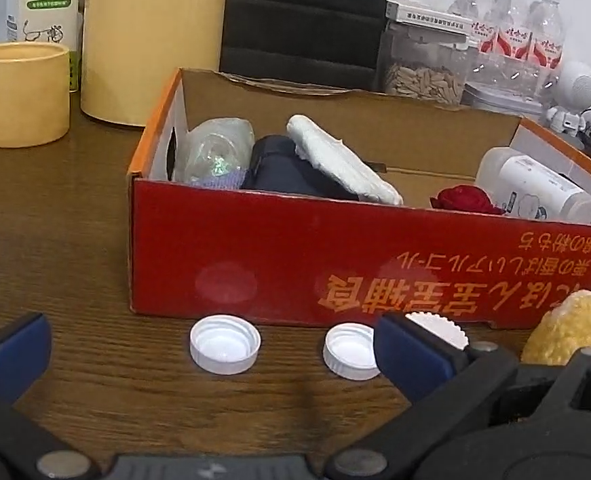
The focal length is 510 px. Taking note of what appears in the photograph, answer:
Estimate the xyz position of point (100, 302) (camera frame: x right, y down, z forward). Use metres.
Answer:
(-0.094, 0.032, 0.233)

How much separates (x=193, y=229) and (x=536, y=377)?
148 millimetres

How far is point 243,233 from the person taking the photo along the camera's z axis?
0.681 ft

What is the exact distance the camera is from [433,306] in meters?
0.25

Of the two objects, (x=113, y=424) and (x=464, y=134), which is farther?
(x=464, y=134)

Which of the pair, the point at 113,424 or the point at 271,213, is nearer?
the point at 113,424

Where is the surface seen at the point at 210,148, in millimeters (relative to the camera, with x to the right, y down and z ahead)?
(-51, -55, 295)

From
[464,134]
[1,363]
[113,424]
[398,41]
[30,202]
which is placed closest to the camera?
[1,363]

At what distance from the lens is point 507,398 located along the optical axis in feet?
0.30

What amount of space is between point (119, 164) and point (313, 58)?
0.30 meters

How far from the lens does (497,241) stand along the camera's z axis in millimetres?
229

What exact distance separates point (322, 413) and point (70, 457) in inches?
5.97

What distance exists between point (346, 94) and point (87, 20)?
0.828ft

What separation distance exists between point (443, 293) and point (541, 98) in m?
0.59

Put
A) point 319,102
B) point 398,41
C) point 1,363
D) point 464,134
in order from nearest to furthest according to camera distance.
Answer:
point 1,363 < point 319,102 < point 464,134 < point 398,41

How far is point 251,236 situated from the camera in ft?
0.68

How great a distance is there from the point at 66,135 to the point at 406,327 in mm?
385

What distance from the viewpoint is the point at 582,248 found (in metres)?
0.24

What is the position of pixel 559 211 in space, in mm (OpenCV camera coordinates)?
(169, -14, 291)

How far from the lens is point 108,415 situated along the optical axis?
0.18 meters

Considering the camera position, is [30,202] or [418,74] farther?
[418,74]

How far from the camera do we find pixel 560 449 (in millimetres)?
63

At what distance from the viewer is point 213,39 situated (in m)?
0.46
